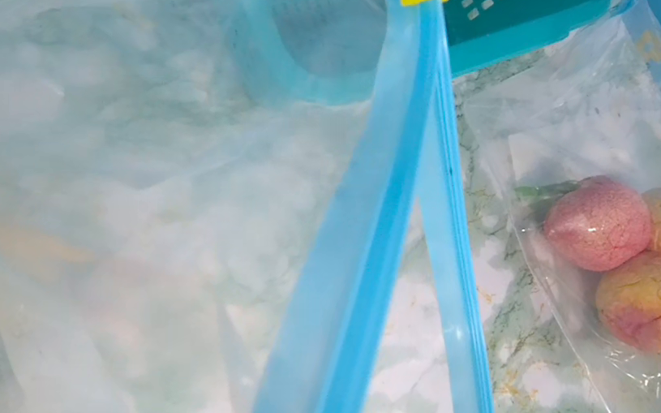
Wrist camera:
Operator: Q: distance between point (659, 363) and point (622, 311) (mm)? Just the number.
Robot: 37
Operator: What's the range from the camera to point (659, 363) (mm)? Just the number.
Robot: 403
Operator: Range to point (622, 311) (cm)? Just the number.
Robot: 41.5
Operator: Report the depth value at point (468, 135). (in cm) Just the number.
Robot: 44.2
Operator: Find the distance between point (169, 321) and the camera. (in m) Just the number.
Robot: 0.302
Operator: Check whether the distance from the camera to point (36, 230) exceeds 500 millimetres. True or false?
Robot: False
